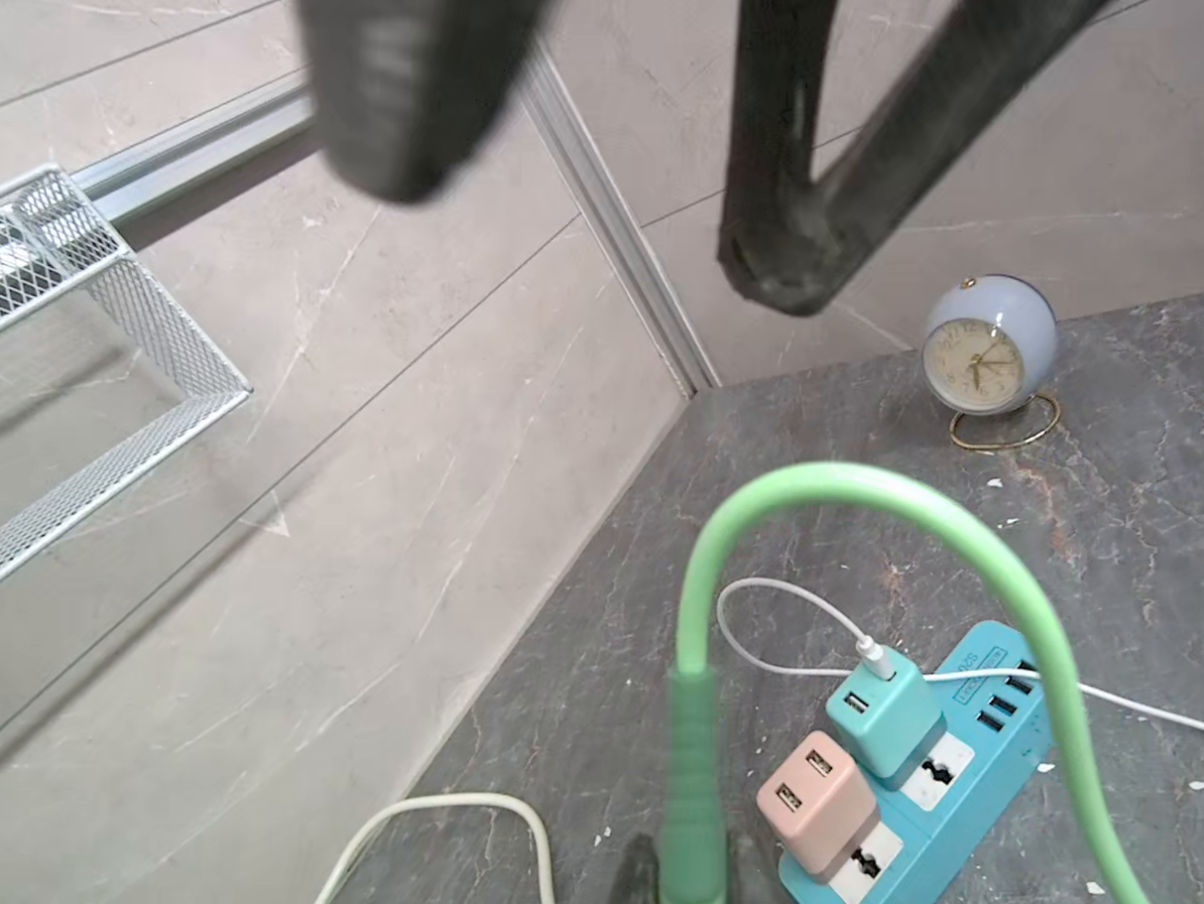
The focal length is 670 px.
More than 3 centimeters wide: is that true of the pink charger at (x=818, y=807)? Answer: yes
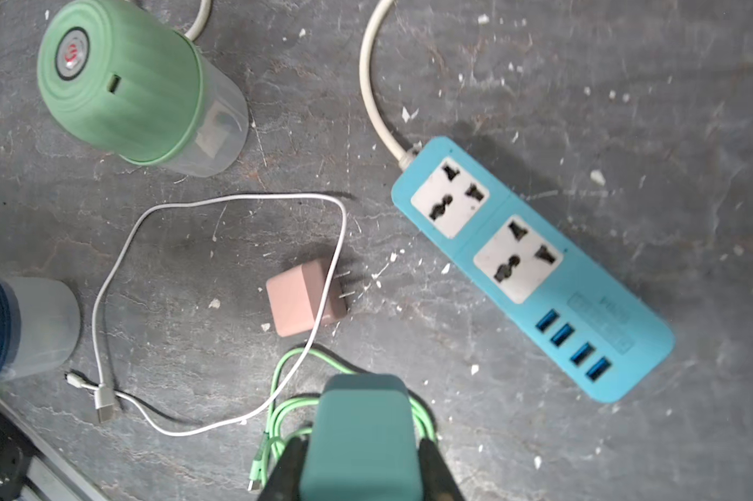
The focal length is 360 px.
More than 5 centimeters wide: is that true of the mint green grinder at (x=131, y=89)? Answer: yes
